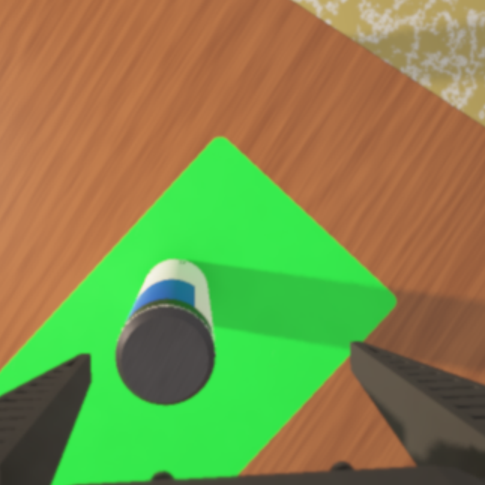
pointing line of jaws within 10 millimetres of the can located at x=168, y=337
nope
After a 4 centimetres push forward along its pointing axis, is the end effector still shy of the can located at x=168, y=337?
yep
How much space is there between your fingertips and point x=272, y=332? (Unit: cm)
20.3 centimetres
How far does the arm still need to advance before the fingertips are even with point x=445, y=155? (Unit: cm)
18.4 centimetres
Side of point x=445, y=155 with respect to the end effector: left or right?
right
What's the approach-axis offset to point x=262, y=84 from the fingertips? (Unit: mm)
185 millimetres
